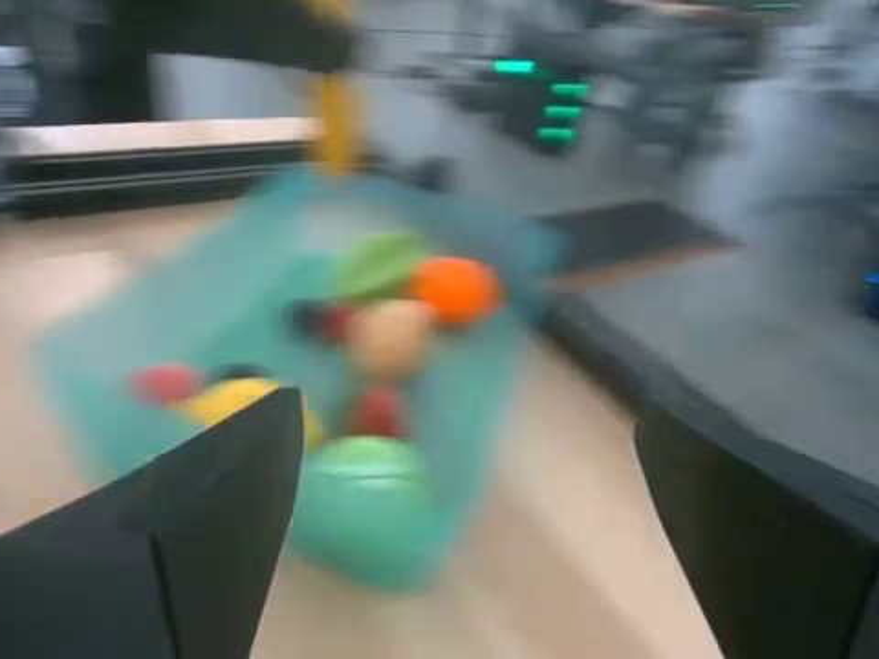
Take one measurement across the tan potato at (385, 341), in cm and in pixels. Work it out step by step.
Real size ≈ 4.9 cm
Edge pixels: (347, 341), (431, 341)
Size in pixels = 431 - 347 = 84 px
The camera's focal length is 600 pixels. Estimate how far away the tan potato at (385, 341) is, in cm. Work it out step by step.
Depth = focal length * real size / size in pixels = 600 * 4.9 / 84 = 35.0 cm
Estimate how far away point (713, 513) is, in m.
0.081
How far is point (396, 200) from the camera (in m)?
0.429
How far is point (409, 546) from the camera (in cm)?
23.5
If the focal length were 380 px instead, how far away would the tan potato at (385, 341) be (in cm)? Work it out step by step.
Depth = focal length * real size / size in pixels = 380 * 4.9 / 84 = 22.2 cm
